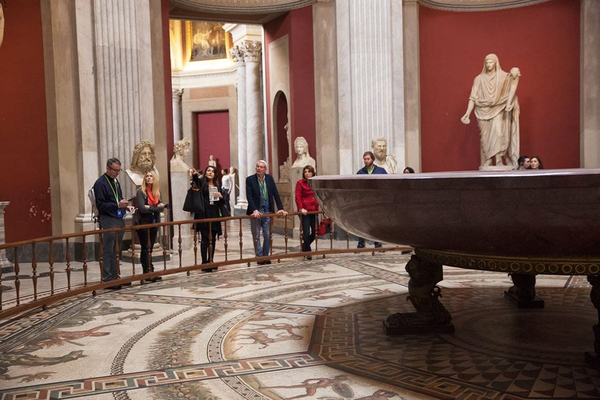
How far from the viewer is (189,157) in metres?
21.3

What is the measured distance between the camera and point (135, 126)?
370 inches

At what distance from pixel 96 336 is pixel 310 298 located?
203cm

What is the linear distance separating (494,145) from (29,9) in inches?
328

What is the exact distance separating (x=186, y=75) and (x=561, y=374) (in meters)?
18.9

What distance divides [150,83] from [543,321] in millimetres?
7038

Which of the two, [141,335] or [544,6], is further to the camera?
[544,6]

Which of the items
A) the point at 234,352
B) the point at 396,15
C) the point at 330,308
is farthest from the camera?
the point at 396,15

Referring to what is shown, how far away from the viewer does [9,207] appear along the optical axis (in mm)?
9508

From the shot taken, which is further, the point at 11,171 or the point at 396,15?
the point at 396,15

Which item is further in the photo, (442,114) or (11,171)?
(442,114)

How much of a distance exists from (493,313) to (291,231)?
297 inches

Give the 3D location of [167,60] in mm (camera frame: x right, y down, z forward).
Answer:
(-2390, -2507, 11125)

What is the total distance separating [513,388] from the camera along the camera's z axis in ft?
10.9

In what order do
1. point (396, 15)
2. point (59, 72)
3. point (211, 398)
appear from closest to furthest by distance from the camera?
point (211, 398) < point (59, 72) < point (396, 15)

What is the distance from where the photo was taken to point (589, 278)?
3852 millimetres

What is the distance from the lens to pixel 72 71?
9.27 metres

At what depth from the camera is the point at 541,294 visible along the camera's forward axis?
5.76 metres

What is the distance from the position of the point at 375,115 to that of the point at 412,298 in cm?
703

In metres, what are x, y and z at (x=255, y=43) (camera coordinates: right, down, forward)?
(-1.21, -4.29, 16.91)

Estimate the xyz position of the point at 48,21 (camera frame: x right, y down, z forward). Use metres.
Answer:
(-3.85, -2.72, 9.44)

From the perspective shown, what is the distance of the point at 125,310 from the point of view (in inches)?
219

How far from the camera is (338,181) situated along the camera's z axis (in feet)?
11.8
